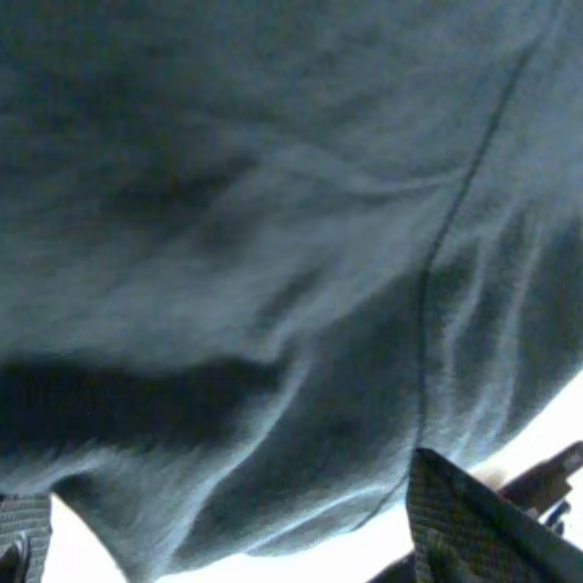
Is the separation between the navy garment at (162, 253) and the tool tip below 9 cm? Yes or no?
yes

